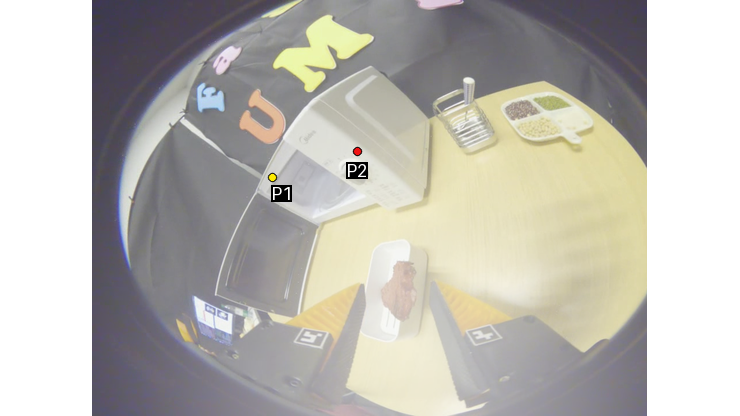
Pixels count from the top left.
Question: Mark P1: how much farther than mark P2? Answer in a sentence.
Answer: With mark P2 set to zero depth, mark P1 sits at 17.5 centimetres.

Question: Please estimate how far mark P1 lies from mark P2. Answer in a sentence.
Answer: Mark P1 and mark P2 are 28.2 centimetres apart.

